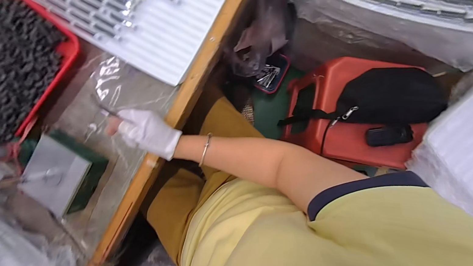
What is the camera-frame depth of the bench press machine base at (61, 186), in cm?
41.3
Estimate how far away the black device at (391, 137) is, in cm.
54.3
